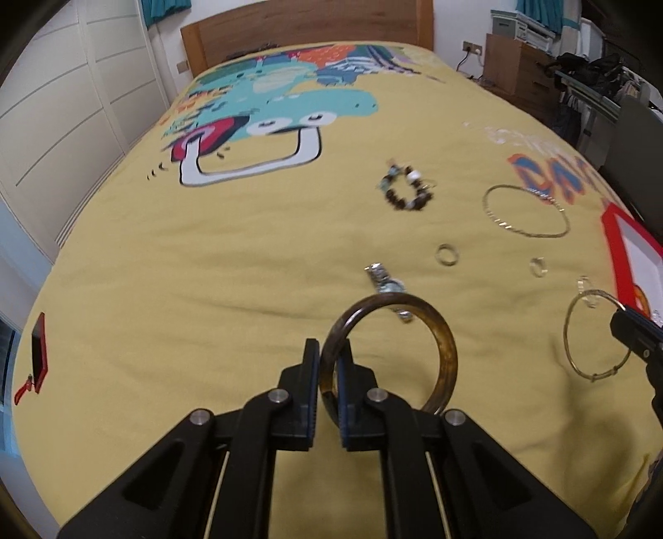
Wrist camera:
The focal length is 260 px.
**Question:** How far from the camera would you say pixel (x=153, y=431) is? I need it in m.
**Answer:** 0.147

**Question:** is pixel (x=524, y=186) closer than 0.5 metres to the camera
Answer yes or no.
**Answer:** yes

